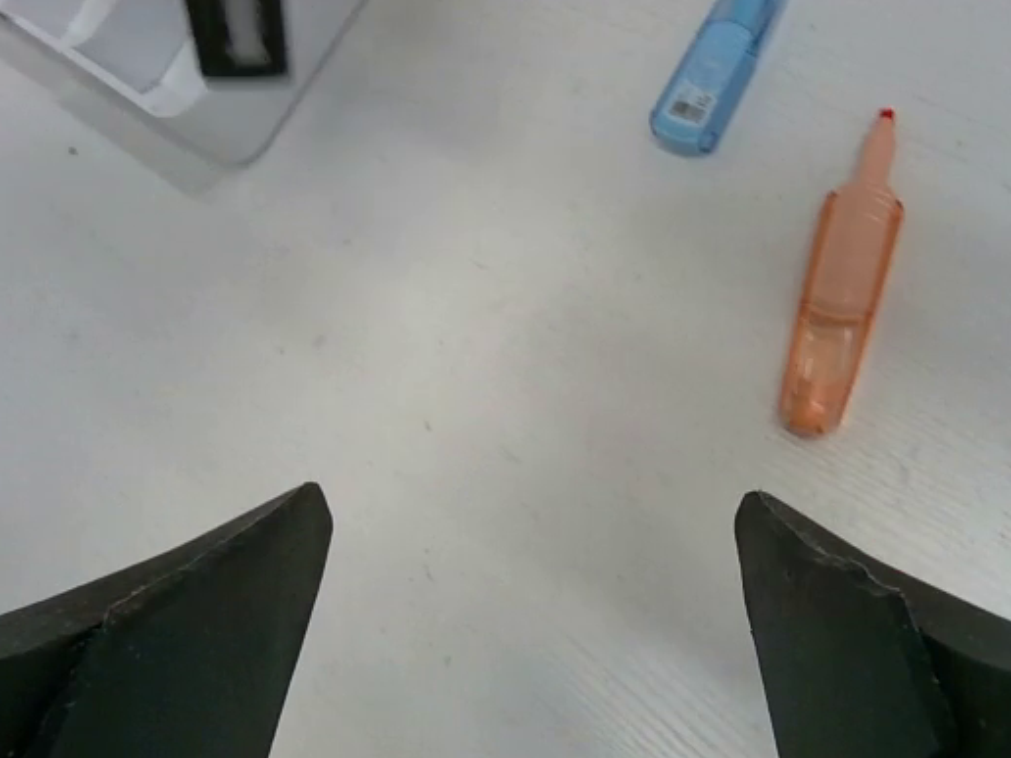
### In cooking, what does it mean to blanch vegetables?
It means boiling them briefly and then cooling them quickly in ice water.

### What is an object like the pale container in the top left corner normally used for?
Holding or storing small items

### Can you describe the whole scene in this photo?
Two dark gripper fingers reach in from the bottom corners over a scuffed whitish surface. An uncapped orange marker lies on the right, with a blue pen-like object partly in view above it. Part of a pale container is at the top left, with a blurry black rectangular shape in front of it.

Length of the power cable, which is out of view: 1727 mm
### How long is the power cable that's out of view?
1727 mm

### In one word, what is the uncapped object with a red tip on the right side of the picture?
Marker

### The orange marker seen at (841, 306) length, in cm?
Approximately 11.8 centimeters.

